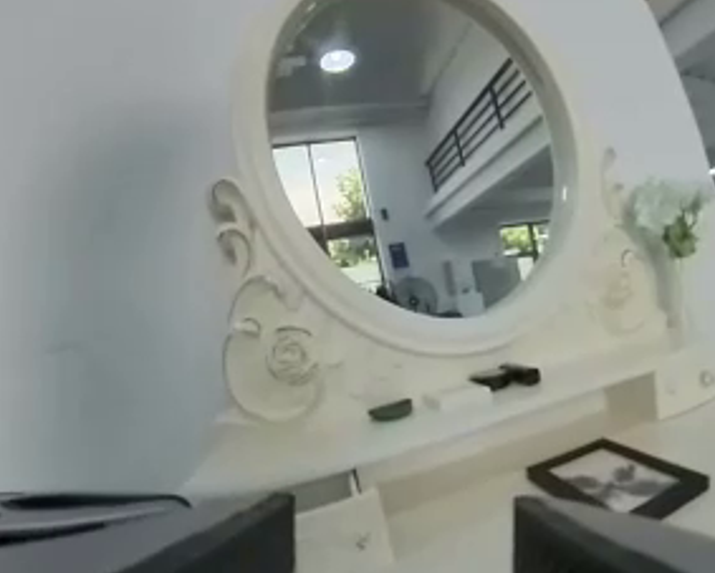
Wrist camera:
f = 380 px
Check whether the distance from the camera to the spot at [554, 448] is below 56 centimeters.
yes
In the actual world, the spot at [314, 455] is how far from the spot at [430, 243]? Reply in plain English.
I'd say 34.2 centimeters.
Is the spot at [430, 243] less than 92 centimeters away from where the picture was taken?
yes
Tell me the distance between the camera and the spot at [531, 11]. Reply in plain English.
The depth is 56.7 centimeters.
So how far away from us is the spot at [579, 352] in this picture? Reply in plain English.
It's roughly 51.1 centimeters from the lens.
